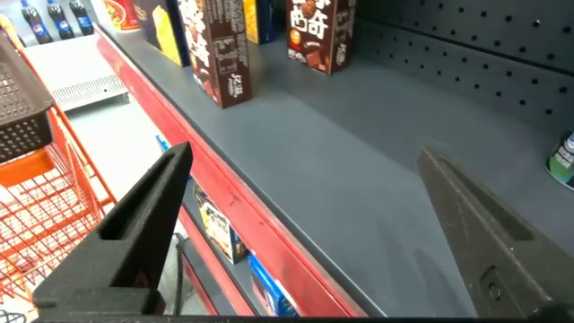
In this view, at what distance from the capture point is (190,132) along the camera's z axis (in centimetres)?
37.2

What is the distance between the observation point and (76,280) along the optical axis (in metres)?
0.065

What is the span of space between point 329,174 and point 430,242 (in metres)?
0.110

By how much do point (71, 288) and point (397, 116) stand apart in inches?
14.12

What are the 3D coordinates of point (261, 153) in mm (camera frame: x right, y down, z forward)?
(-29, -8, 328)

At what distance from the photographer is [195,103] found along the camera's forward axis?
1.304 ft

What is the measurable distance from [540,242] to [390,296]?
0.545 feet

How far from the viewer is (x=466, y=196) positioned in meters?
0.091

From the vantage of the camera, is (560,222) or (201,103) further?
(201,103)

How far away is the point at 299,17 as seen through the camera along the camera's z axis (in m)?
0.440

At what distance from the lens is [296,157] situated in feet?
1.058

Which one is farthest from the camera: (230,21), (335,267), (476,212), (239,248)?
(239,248)

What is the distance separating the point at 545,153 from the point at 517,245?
1.036 feet

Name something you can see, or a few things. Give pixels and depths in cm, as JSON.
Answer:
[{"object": "bare grey shelf board", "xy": [360, 179], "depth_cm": 29.5}]

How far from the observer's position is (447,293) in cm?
21.7

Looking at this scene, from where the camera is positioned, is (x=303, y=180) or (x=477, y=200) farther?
(x=303, y=180)

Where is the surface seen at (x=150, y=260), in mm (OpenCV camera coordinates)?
(-39, 28, 83)

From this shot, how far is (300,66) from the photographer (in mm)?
455
